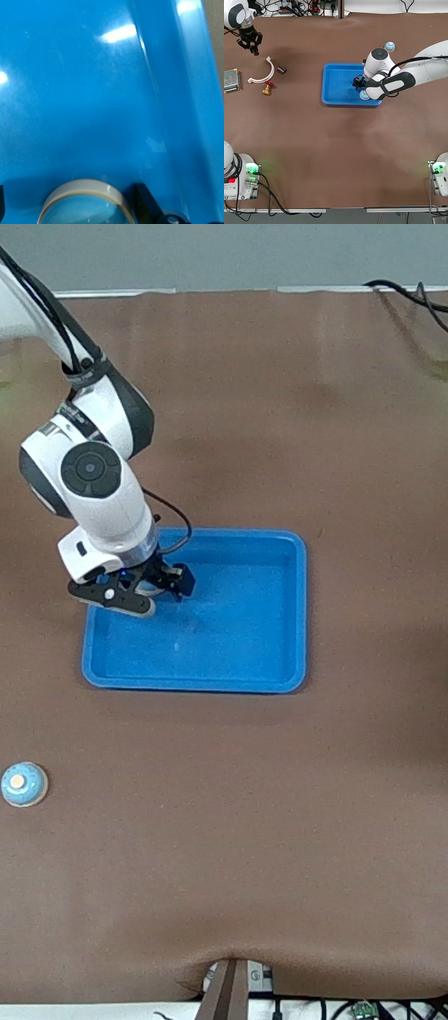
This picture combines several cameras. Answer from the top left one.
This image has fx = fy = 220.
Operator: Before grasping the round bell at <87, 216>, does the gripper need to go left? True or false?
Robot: false
